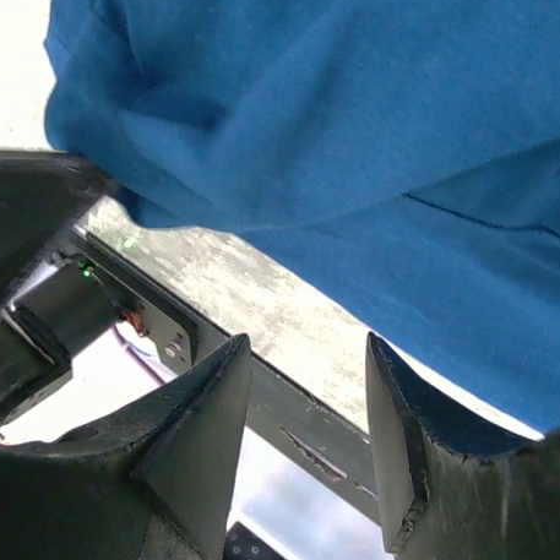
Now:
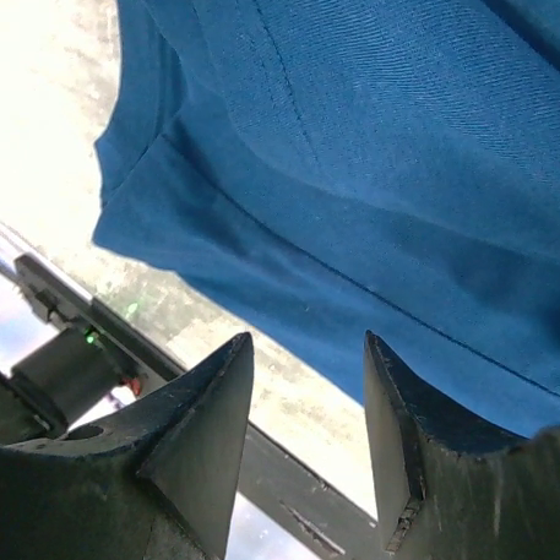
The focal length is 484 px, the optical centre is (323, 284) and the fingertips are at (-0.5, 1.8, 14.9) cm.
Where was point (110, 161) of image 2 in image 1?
[59, 57]
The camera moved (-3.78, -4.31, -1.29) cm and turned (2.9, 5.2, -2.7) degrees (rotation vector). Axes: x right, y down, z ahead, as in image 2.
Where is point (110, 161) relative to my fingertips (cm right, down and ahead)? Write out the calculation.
In image 1: (59, 57)
Lens distortion: small
Without the rotation = (59, 57) rotated by (-2.9, -5.2, 2.7) degrees = (17, 61)
Disparity in y = 61 − 161 = -100 px
Pixels from centre = 61 − 284 = -223 px
Depth = (focal length × move down − pixels from centre × move ahead) ÷ disparity = (484 × (-4.31) − (-223) × (-1.29)) ÷ (-100) = (-2086.04 − 287.67) ÷ (-100) = -2373.71 ÷ (-100) = 23.7 cm
Right of the camera = (x − centre x) × depth ÷ focal length = (110 − 323) × 23.7 ÷ 484 = -10.4 cm
Down from the camera = (y − centre y) × depth ÷ focal length = (161 − 284) × 23.7 ÷ 484 = -6.0 cm
From the fingertips = (right, down, depth) − fingertips = (-10.4, -6.0, 23.7) − (-0.5, 1.8, 14.9) = (-9.9, -7.8, 8.8) cm
Is that point where the fingertips would close? no
